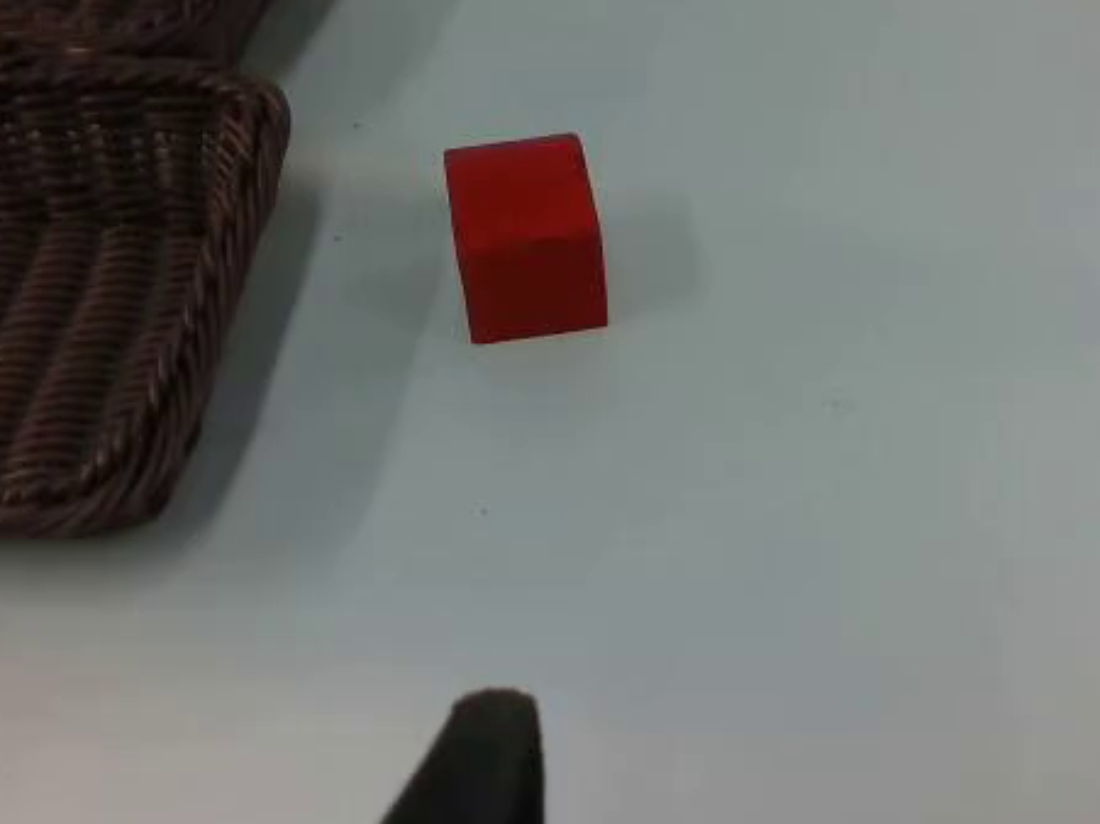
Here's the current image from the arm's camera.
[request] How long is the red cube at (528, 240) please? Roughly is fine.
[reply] about 3 inches
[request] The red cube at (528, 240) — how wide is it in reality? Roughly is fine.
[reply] about 2 inches
